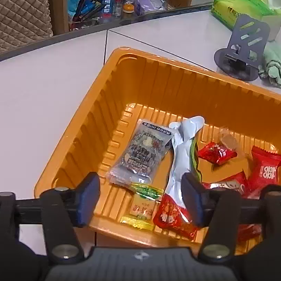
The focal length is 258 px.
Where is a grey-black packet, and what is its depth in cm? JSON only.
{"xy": [139, 153], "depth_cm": 27.0}
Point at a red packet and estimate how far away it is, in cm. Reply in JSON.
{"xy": [266, 169], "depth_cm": 26.9}
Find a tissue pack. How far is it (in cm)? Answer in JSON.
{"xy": [247, 0], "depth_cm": 46.4}
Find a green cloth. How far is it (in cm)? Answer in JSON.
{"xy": [279, 65], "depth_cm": 39.8}
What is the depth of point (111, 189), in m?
0.263
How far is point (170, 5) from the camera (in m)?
1.178
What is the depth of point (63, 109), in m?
0.328
